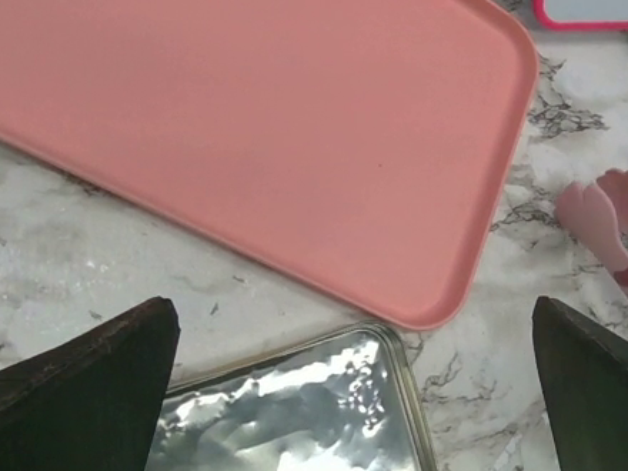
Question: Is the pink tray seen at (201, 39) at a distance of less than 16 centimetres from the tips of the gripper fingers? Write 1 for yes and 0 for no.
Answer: 0

